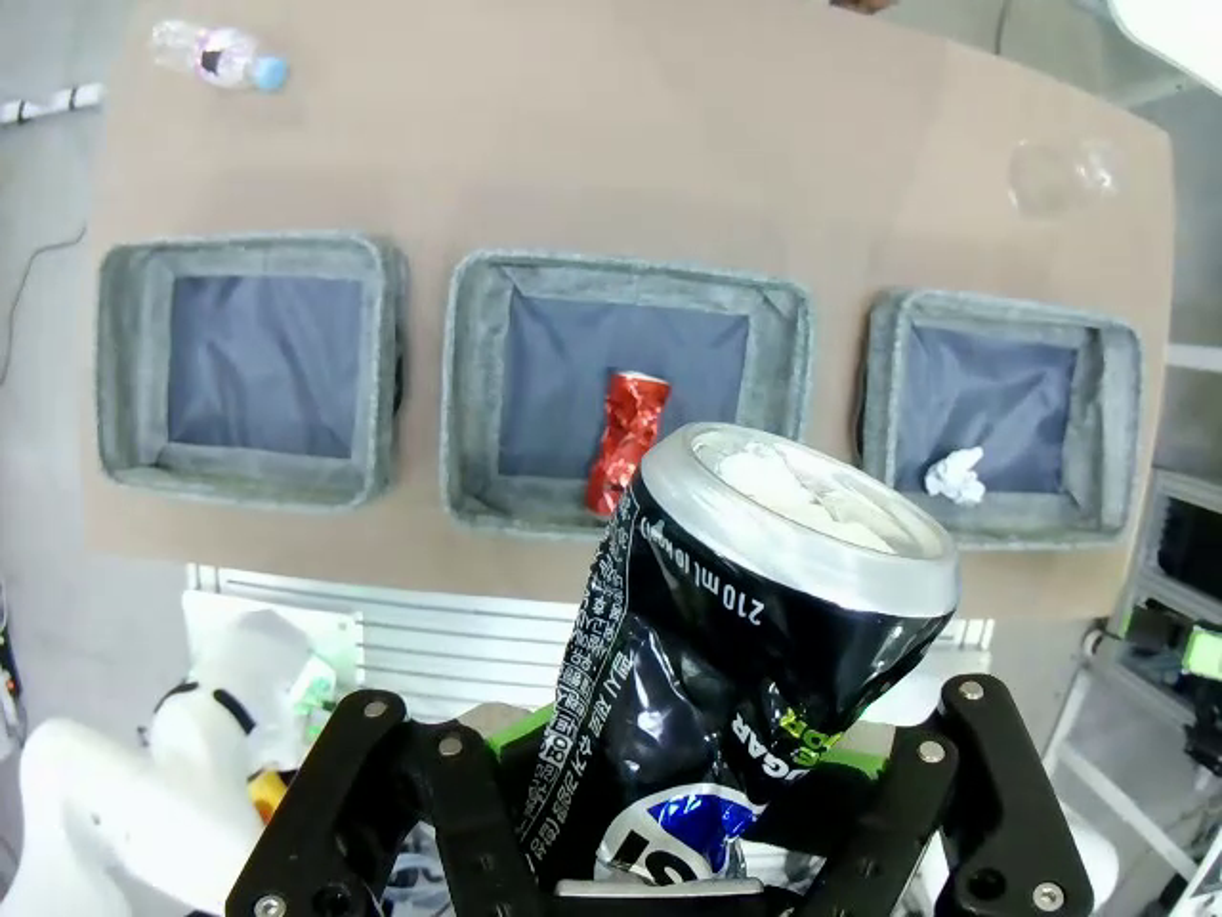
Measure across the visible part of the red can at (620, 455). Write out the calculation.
Actual size ≈ 12.0 cm
Edges: (605, 517), (642, 374)
Size in the image = √((642 - 605)² + (517 - 374)²) = 148 px
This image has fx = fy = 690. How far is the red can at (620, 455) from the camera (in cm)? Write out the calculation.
Distance = focal length · actual size / size in the image = 690 · 12.0 / 148 = 55.9 cm
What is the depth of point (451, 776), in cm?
9.4
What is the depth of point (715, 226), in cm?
57.8
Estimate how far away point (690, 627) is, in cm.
9.3
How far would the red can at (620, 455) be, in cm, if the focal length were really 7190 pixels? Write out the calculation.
Distance = focal length · actual size / size in the image = 7190 · 12.0 / 148 = 583.0 cm
